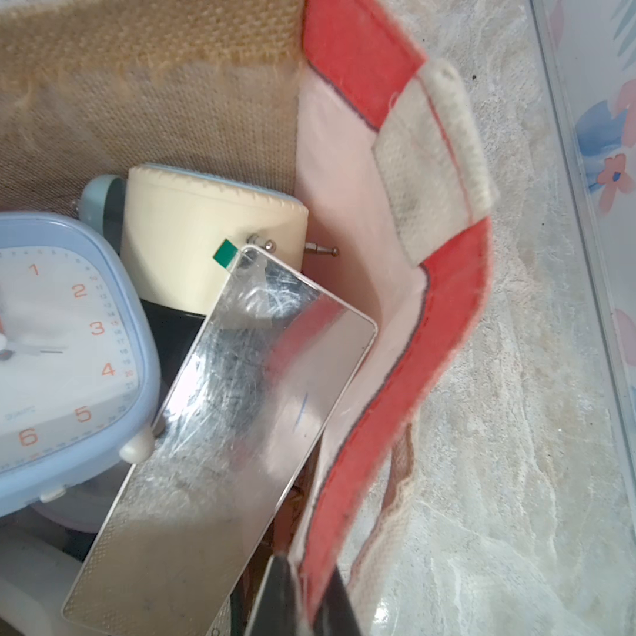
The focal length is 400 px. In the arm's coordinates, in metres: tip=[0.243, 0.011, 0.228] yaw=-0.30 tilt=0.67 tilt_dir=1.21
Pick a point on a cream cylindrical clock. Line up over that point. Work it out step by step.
Cream cylindrical clock: at (211, 225)
Spot straight below the gripper: (320, 577)
Gap right in the image ~ -0.044 m
Gap up in the image ~ 0.113 m
Image right, in the arm's axes = (cos(yaw), sin(yaw)) = (cos(-0.30), sin(-0.30)) = (0.955, -0.296)
Image up, in the arm's axes = (-sin(yaw), cos(yaw)) = (0.296, 0.955)
Move = gap right * image right + gap up * image up = -0.044 * (0.955, -0.296) + 0.113 * (0.296, 0.955) = (-0.009, 0.121) m
Target = tip + move = (0.243, 0.011) + (-0.009, 0.121) = (0.234, 0.132) m
Length of the move = sqrt((-0.009)**2 + 0.121**2) = 0.121 m
Already lined up (within 0.02 m)? 0.121 >= 0.02, so no
